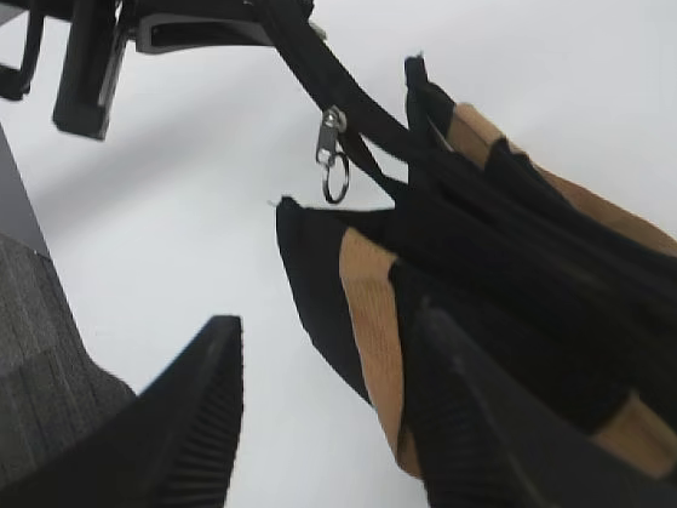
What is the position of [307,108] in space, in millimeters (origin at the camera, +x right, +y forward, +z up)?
(-28, 525, 129)

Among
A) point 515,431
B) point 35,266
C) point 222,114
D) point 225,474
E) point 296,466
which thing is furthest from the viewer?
point 35,266

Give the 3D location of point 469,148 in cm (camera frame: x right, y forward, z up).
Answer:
(6.6, 29.9, 5.3)

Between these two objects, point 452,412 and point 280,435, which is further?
point 280,435

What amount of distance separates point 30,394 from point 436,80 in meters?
1.19

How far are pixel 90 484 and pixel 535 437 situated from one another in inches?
2.11

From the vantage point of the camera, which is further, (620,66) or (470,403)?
(620,66)

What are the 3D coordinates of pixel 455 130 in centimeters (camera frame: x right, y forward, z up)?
(6.0, 30.2, 6.3)

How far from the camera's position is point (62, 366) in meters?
1.32

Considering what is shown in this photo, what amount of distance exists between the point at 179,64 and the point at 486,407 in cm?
56.1

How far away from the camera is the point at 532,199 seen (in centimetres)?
27.1

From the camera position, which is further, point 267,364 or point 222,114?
point 222,114

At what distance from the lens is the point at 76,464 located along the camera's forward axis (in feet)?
0.23

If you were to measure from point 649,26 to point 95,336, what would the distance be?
516 mm

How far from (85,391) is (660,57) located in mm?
1229

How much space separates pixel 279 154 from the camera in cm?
51.4

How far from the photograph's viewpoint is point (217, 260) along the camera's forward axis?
490 mm

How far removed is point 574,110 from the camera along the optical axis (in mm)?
468

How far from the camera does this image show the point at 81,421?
1264mm

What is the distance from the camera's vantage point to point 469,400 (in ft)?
0.28

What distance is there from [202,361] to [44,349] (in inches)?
55.94

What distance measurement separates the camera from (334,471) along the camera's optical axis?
412 mm

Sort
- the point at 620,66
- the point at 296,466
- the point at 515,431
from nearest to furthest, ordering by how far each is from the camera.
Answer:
the point at 515,431 < the point at 296,466 < the point at 620,66
